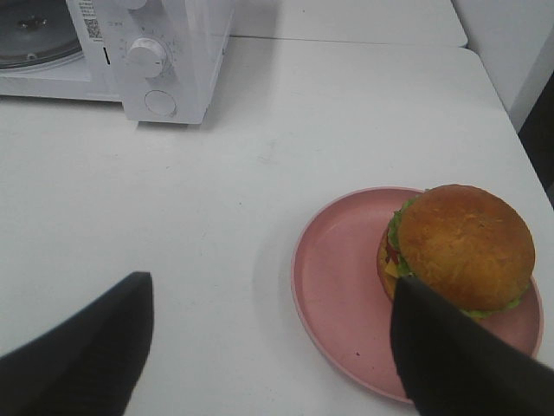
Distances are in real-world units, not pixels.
How far from the spot at x=388, y=12 is the spot at x=371, y=364? 60.1 cm
What's the range from the camera to the spot at x=4, y=254? 41.8 cm
Depth reading at the spot at x=165, y=318? 37.8 cm
How far into the scene is the spot at x=212, y=207, counting from the camera? 45.9 cm
